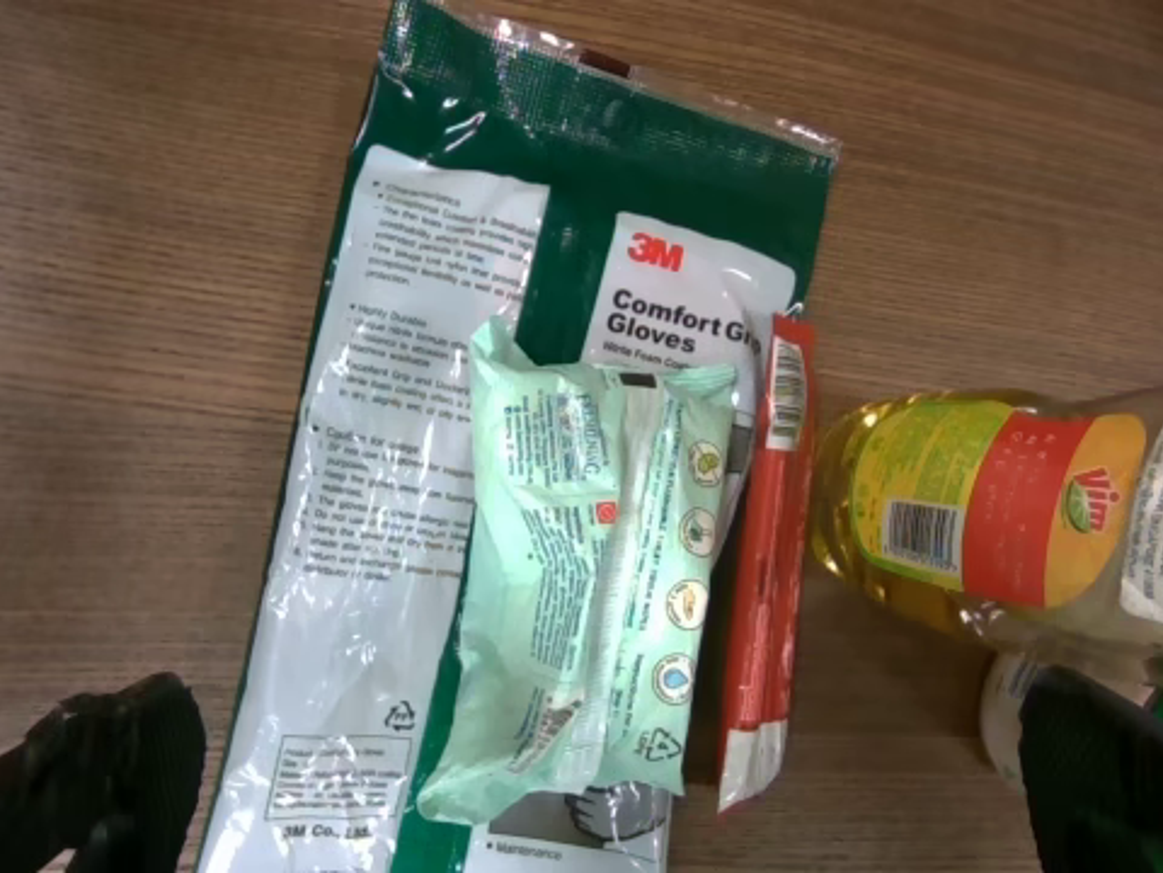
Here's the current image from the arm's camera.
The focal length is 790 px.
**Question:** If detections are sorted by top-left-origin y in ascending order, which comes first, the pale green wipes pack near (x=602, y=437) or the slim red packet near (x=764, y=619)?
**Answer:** the pale green wipes pack

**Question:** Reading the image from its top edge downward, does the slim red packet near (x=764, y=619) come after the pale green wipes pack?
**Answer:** yes

